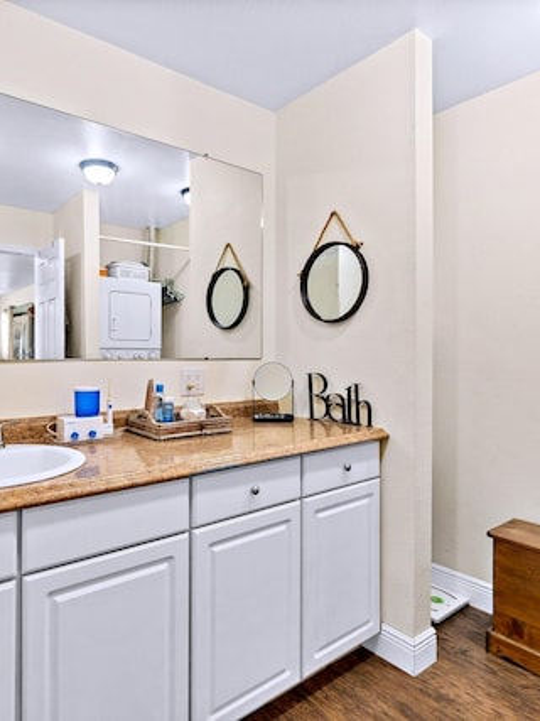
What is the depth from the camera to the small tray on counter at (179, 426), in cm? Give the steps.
Opposite edges: (125, 426), (231, 420)
True size across the line of sight ~ 38.7 cm
Size in pixels = sqrt((231 - 125)**2 + (426 - 420)**2) = 106 px
Focal length ~ 460 px
Depth = focal length * true size / size in pixels = 460 * 38.7 / 106 = 167.9 cm
